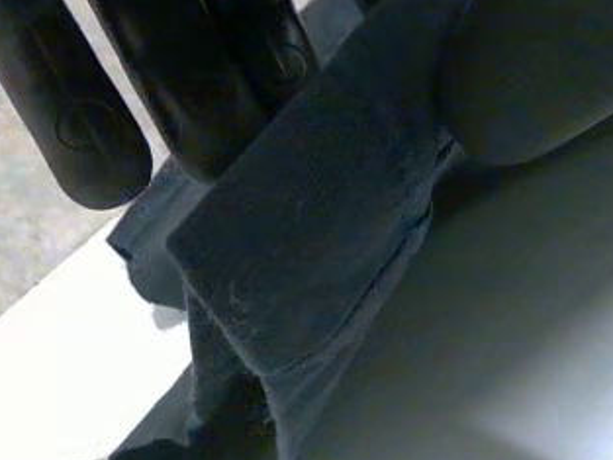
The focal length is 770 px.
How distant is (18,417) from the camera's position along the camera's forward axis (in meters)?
0.463

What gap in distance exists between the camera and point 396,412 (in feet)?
0.889

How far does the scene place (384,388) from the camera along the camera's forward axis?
28.3cm

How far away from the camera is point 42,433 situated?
0.424m

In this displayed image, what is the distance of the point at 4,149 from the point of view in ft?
2.156

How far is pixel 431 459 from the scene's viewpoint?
247 millimetres

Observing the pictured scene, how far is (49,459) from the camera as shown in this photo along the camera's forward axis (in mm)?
396
